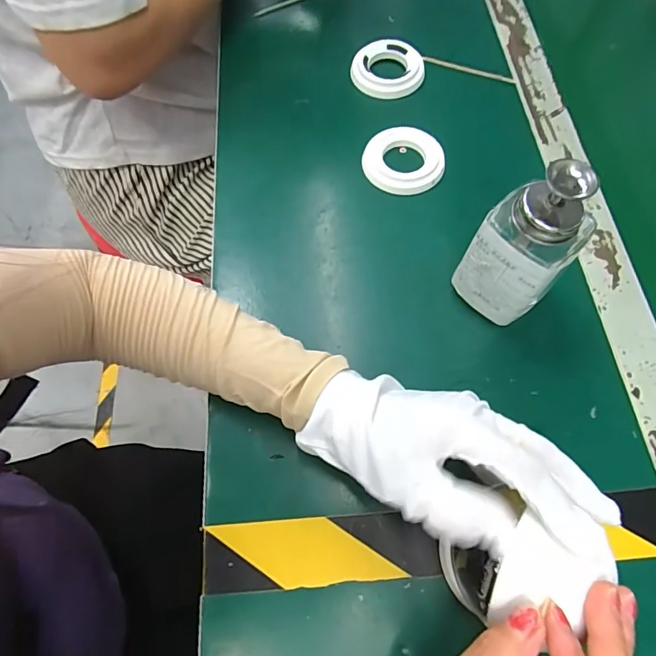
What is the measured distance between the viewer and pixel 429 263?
360mm

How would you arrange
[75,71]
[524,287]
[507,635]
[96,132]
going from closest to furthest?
[507,635] → [524,287] → [75,71] → [96,132]

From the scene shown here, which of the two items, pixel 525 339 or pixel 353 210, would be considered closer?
pixel 525 339

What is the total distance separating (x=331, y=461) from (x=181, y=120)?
1.614 ft

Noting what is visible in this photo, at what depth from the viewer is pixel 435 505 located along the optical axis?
210 mm

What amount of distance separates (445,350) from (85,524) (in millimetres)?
344

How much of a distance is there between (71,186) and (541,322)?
24.29 inches

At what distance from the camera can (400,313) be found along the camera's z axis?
0.345m

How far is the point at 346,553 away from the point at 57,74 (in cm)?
53.0

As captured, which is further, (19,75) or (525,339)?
(19,75)

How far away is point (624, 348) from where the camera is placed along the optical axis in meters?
0.329

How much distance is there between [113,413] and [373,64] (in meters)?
1.019

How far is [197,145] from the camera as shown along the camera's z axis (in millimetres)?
585

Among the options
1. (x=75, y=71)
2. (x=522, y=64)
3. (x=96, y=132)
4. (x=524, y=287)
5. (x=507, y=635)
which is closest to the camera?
(x=507, y=635)

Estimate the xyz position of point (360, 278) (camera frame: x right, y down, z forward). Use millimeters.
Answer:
(26, -40, 356)

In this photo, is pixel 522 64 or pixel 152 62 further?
pixel 522 64

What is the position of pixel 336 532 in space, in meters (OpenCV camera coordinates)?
(0.005, 0.131, 0.282)

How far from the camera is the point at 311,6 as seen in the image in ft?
1.715

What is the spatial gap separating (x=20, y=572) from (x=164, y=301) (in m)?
0.233

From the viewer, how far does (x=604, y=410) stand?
0.310 m

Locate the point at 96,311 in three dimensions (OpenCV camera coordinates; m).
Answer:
(-0.145, -0.010, 0.275)

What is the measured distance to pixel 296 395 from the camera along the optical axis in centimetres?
25.4

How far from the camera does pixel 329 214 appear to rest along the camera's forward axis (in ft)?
1.257
